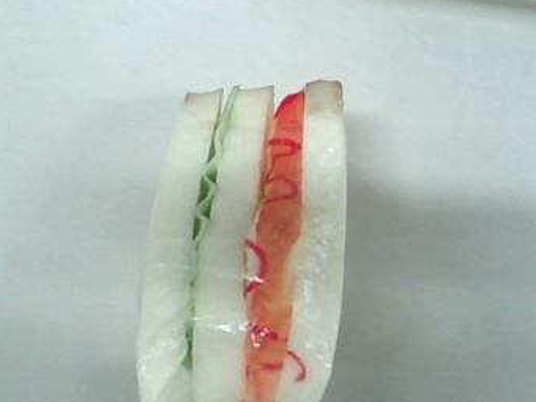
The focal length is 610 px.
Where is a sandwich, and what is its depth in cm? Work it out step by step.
Pixel: (243, 342)
Opposite edges: (138, 344), (333, 358)
Size in the image = √((333 - 138)² + (358 - 344)²) = 196 px
Real size ≈ 4.5 cm
Distance from the camera = focal length · real size / size in the image = 610 · 4.5 / 196 = 14.0 cm
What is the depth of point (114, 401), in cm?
25.6
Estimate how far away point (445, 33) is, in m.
0.215
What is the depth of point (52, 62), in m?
0.220
